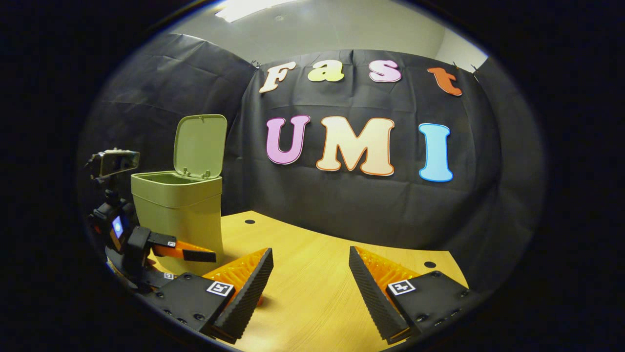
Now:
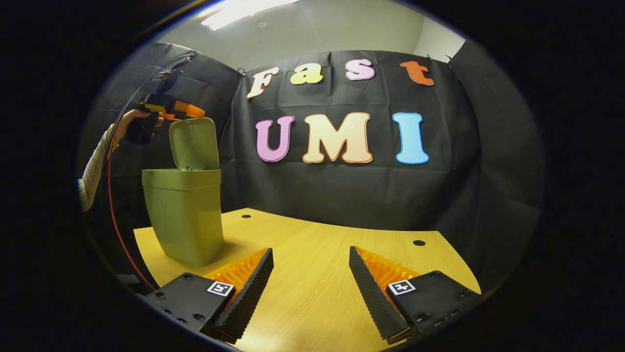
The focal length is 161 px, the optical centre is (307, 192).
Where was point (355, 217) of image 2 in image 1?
[367, 233]
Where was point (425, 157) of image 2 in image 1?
[449, 175]
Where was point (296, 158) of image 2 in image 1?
[309, 163]
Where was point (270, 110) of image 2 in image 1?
[283, 108]
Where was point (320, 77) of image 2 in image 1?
[341, 75]
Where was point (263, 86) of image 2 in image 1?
[278, 81]
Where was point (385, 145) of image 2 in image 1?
[409, 158]
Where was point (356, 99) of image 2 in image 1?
[380, 103]
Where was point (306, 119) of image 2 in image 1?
[324, 121]
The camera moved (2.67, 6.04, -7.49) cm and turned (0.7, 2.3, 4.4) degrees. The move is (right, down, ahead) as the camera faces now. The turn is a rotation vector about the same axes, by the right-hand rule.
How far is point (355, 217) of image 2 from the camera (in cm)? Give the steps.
Match in image 1: (367, 233)
Lens distortion: too large to triangulate
Estimated depth ≈ 74.6 cm
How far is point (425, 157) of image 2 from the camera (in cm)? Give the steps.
Match in image 1: (449, 175)
Lens distortion: too large to triangulate
Estimated depth ≈ 57.2 cm
